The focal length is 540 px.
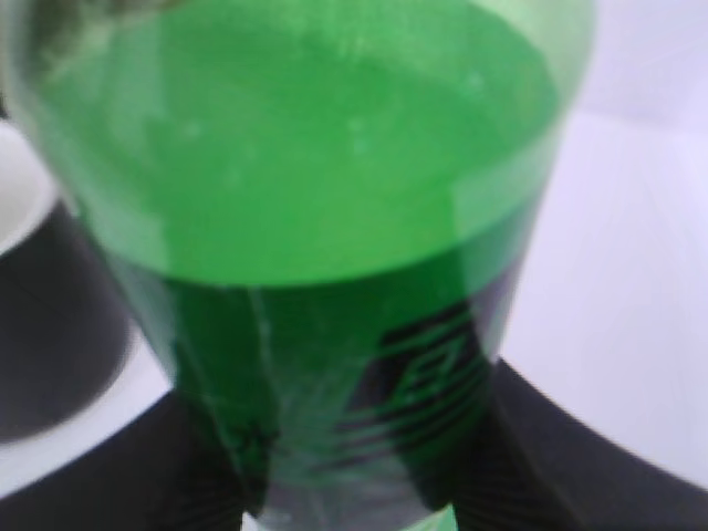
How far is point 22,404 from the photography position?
7.54 inches

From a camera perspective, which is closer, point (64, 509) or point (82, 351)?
point (64, 509)

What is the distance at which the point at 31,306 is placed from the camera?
0.165m

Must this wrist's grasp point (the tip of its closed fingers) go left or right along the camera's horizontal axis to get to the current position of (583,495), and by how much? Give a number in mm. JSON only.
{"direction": "right", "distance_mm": 26}

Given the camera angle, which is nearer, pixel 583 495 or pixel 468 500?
pixel 583 495

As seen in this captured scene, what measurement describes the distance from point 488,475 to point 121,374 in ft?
0.609

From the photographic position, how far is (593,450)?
0.069 metres

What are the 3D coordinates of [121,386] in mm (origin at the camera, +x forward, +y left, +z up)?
(215, 92, -56)

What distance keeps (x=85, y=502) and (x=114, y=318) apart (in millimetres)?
164

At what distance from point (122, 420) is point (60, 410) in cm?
2.2

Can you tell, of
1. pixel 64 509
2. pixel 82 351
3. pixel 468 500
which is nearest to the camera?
pixel 64 509

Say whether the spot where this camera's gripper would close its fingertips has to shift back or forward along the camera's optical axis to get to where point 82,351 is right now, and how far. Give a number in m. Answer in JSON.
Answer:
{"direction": "forward", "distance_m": 0.075}

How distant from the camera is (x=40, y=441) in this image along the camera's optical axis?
0.197 meters

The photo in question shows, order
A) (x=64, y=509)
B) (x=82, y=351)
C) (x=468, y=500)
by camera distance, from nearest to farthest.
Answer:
(x=64, y=509) → (x=468, y=500) → (x=82, y=351)

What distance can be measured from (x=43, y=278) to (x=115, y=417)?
0.071 m

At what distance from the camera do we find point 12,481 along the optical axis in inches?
7.39

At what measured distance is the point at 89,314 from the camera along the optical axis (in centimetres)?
19.2

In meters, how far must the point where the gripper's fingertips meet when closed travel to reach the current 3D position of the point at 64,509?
0.069

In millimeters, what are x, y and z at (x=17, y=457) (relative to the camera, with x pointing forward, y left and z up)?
(193, 120, -75)

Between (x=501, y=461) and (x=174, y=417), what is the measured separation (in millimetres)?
47

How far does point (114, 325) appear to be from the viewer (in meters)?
0.212

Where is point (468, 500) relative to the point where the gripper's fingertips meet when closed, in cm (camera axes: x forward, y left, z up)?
(-3.8, -1.8, -1.3)

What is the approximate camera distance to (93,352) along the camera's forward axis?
20.2cm

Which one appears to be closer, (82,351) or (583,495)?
(583,495)

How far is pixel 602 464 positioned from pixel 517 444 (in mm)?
10

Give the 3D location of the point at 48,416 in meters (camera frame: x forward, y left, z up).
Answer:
(0.201, 0.113, -0.063)

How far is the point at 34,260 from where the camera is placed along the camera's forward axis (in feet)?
0.517
